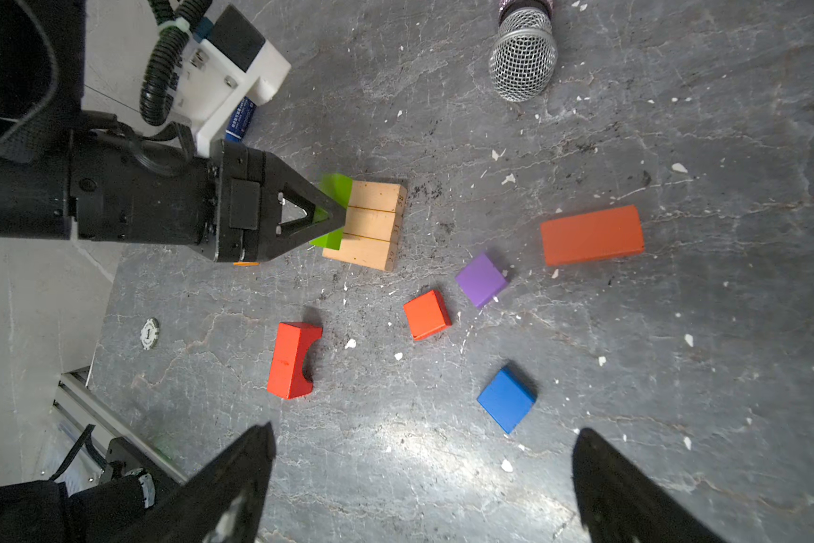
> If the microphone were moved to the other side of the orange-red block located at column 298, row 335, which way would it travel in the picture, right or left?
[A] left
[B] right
A
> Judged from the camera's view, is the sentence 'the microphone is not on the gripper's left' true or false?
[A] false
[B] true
B
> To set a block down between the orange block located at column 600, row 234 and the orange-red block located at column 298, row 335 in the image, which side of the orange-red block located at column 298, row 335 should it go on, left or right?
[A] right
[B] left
A
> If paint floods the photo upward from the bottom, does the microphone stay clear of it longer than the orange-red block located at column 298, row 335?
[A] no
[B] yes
B
